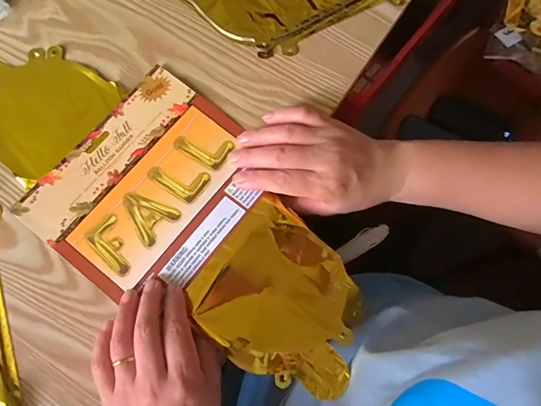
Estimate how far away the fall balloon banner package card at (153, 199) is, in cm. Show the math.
Opposite edges: (79, 271), (232, 118)
True size ≈ 19.5 cm
Size in the image = √((232 − 79)² + (271 − 118)²) = 216 px
Focal length ≈ 370 px
Distance = focal length × true size / size in the image = 370 × 19.5 / 216 = 33.4 cm
